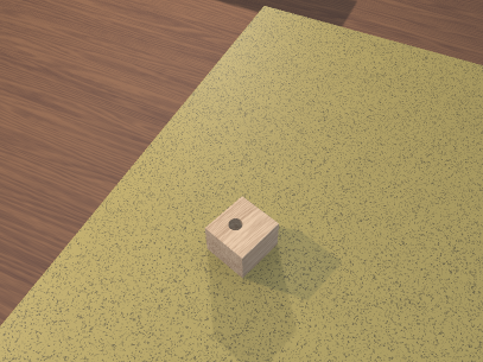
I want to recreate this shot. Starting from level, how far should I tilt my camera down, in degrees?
52°
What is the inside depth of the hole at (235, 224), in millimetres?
22 mm
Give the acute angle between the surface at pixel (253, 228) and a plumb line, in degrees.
90°
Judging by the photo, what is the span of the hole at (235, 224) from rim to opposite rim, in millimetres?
18 mm
